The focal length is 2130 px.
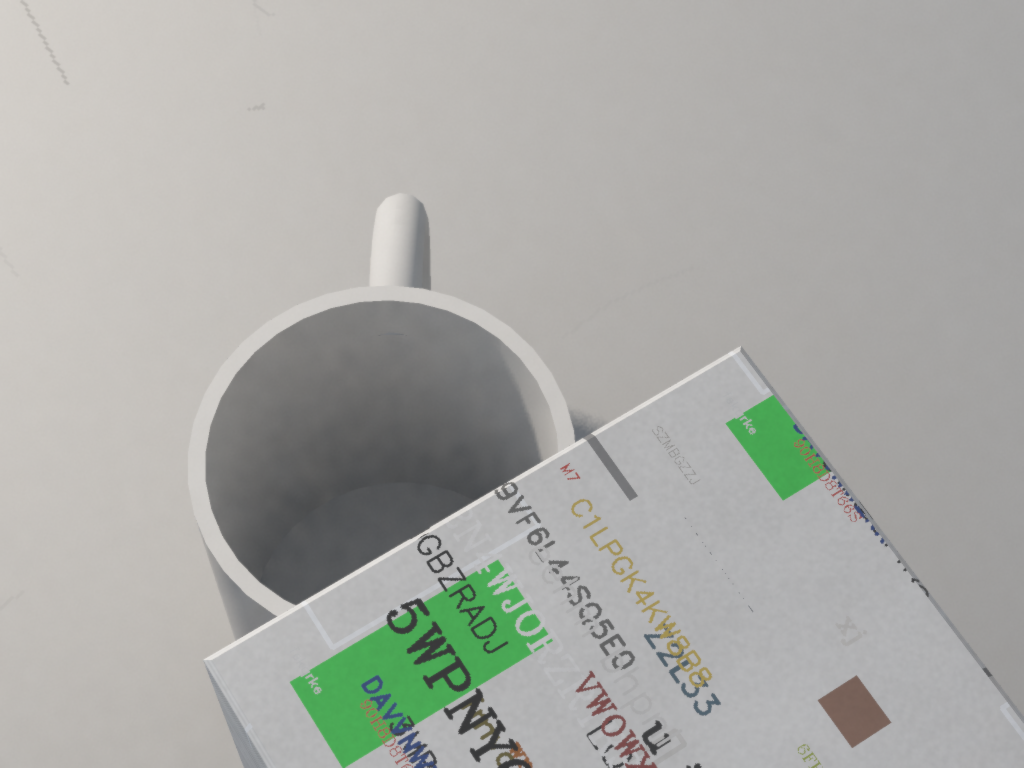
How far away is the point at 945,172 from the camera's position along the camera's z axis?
492 mm

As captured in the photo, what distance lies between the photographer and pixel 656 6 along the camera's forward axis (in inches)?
20.14

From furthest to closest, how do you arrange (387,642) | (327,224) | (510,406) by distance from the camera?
(327,224) > (510,406) > (387,642)

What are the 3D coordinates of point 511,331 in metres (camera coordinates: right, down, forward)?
(0.000, -0.009, 0.376)

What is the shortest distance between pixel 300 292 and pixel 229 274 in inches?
0.66

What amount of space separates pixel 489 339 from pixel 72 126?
0.529 ft

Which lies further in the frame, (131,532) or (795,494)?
(131,532)

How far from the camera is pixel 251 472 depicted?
40.6 cm

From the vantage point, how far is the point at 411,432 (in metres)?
0.429

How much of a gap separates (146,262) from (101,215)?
0.016 metres

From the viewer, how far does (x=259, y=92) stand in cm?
50.0

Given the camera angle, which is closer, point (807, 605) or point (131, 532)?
point (807, 605)

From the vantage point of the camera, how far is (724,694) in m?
0.231

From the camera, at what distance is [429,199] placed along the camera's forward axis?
1.600 feet

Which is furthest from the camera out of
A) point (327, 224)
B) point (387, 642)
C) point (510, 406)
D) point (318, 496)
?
point (327, 224)

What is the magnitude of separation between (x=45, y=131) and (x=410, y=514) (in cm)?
13.0

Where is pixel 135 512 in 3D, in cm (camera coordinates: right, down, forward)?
(-8.0, 2.7, 45.4)

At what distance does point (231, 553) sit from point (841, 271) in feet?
0.596

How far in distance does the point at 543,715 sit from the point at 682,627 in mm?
18

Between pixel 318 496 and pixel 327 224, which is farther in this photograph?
pixel 327 224

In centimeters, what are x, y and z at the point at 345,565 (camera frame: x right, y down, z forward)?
(-3.5, 3.8, 44.5)

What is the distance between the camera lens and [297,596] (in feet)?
1.449

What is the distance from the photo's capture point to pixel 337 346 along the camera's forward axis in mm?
391
